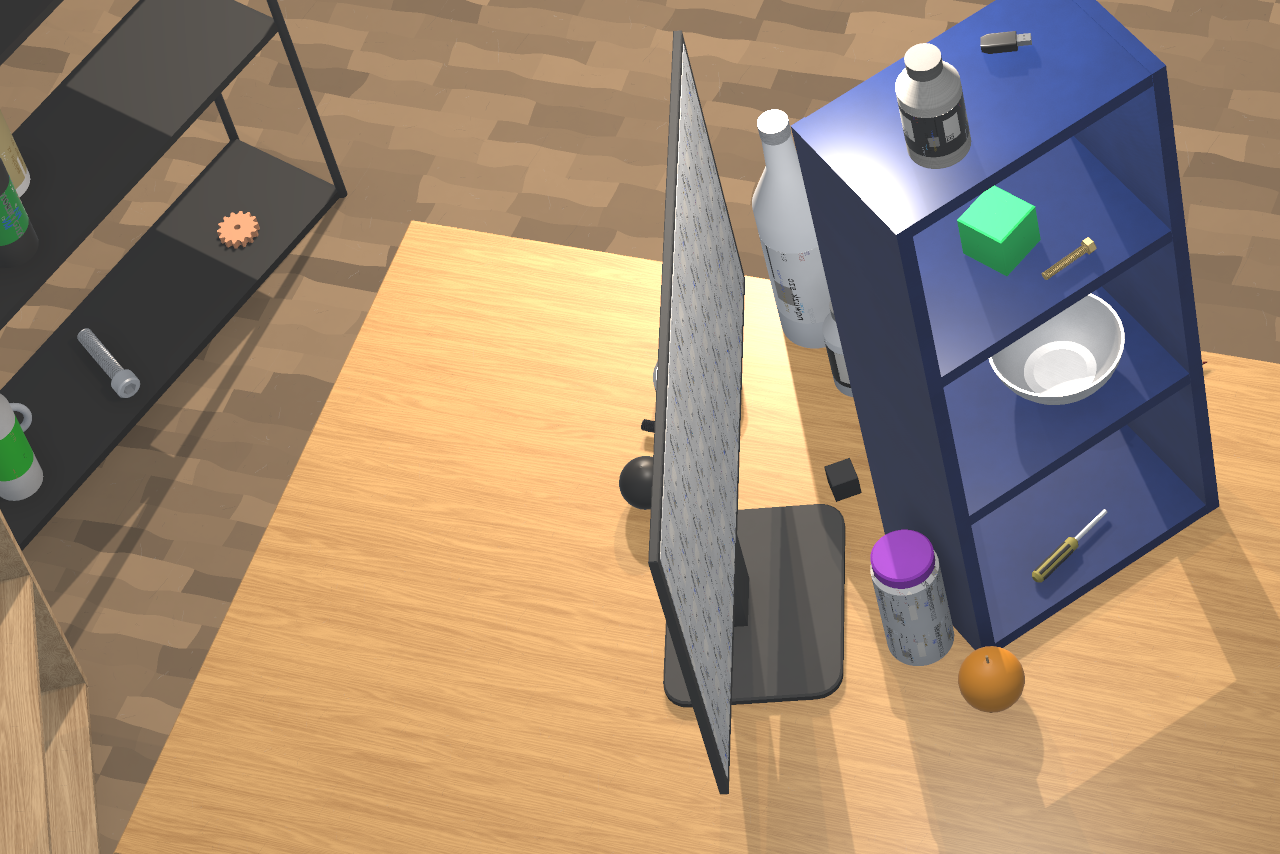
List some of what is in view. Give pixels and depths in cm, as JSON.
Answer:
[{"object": "jar", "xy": [911, 598], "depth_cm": 384.2}, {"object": "cube", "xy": [999, 230], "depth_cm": 362.0}]

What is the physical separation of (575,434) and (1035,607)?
51.9 cm

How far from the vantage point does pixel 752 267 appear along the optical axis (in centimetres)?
509.3

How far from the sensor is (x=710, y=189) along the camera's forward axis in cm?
389.1

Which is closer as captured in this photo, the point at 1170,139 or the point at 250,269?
the point at 1170,139

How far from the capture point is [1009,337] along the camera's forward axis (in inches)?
142.38

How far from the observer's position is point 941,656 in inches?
154.63

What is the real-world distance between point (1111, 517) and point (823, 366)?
0.354 metres

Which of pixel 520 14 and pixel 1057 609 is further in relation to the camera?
pixel 520 14

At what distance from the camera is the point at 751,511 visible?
4066 mm

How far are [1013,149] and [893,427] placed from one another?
1.246ft

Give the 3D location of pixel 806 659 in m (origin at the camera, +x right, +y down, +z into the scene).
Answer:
(0.156, 0.217, 3.952)

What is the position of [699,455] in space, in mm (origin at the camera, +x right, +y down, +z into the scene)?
(52, 25, 3706)

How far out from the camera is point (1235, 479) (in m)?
3.999

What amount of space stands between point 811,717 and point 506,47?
1674 mm

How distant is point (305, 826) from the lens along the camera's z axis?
3952mm

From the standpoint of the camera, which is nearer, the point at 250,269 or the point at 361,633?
the point at 361,633

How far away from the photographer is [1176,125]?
5107 mm
